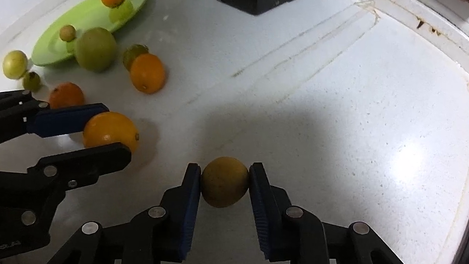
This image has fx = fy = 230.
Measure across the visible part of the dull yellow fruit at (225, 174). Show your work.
Real span: about 2.7 cm
Edge pixels: (225, 156), (225, 207)
Apparent span = 207 - 156 = 51 px
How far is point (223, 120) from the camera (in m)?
0.172
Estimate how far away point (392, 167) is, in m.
0.130
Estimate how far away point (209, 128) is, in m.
0.168
